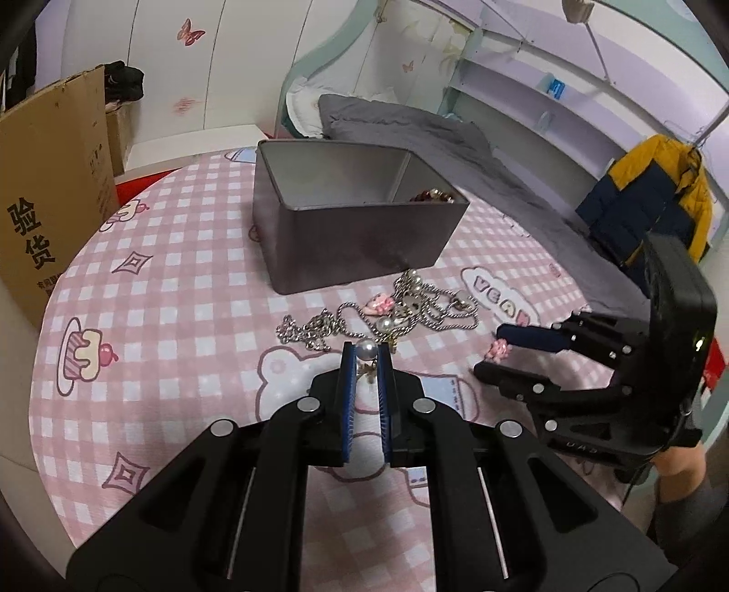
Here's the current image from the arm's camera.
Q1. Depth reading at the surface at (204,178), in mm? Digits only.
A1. 236

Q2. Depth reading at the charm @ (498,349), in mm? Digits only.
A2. 192

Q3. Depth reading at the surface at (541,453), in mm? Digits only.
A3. 53

